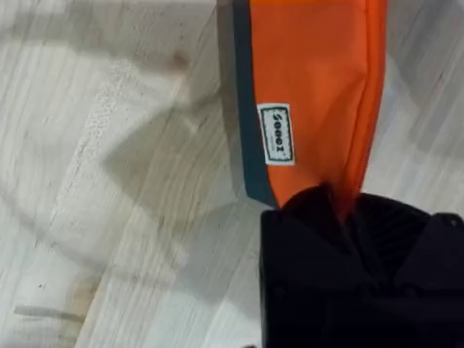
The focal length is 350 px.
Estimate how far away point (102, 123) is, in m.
0.23
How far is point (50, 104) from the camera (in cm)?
22.0
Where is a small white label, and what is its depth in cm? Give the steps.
Location: (275, 119)
Opposite edges: (273, 103), (279, 165)
Size in pixels = sqrt((279 - 273)^2 + (165 - 103)^2) = 62 px
True size ≈ 3.6 cm
Depth = focal length * true size / size in pixels = 350 * 3.6 / 62 = 20.3 cm
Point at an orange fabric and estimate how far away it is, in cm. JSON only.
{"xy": [318, 43], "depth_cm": 16.8}
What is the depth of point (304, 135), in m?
0.19
